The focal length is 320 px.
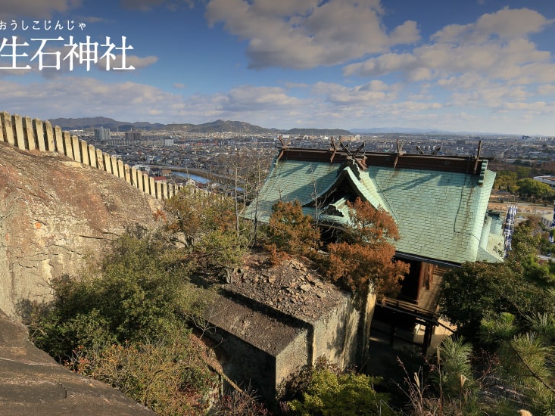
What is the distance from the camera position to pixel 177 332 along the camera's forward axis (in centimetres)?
1055

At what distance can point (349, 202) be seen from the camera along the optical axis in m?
16.3

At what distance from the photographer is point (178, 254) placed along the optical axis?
1324cm

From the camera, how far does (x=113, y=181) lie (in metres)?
15.6

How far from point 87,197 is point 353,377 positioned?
508 inches

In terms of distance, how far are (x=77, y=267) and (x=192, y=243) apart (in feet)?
15.4

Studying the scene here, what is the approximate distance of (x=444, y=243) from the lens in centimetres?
1567

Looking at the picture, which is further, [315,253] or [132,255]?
[315,253]

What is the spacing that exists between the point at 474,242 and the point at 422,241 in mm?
2216

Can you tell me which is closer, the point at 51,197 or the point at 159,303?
the point at 159,303

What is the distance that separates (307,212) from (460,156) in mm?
8807

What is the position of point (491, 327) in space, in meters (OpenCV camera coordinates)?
(4.39, 2.45, 6.73)

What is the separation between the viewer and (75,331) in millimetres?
9811

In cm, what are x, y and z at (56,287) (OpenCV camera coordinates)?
(-820, 297, 1179)

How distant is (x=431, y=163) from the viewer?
1847cm

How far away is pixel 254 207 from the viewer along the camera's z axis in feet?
65.3

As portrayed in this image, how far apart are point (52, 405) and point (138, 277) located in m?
7.33

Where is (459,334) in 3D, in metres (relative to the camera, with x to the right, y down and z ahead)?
(7.65, 5.35, 13.79)

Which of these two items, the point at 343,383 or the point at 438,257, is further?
the point at 438,257

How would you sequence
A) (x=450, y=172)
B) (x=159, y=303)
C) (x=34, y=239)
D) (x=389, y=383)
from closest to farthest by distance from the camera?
(x=159, y=303)
(x=34, y=239)
(x=389, y=383)
(x=450, y=172)

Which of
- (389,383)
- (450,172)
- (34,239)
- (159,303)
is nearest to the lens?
(159,303)

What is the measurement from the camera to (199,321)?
11865mm

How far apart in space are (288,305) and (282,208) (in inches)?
171
